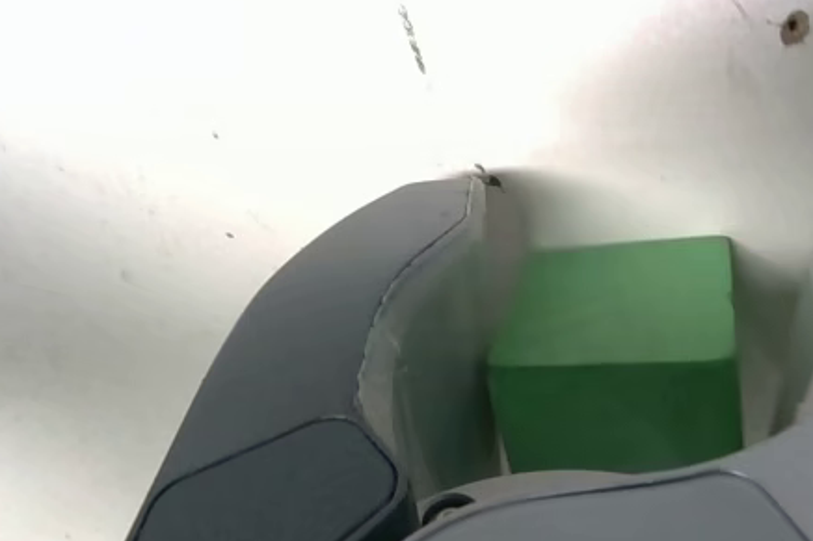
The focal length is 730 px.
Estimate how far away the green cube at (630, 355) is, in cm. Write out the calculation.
Real size ≈ 3.9 cm
Endpoints: (489, 363), (738, 350)
Size in pixels = √((738 − 489)² + (363 − 350)²) = 249 px
Depth = focal length × real size ÷ size in pixels = 730 × 3.9 ÷ 249 = 11.4 cm
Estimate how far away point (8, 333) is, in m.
0.210
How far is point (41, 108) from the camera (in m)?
0.167
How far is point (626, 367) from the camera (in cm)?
11.2
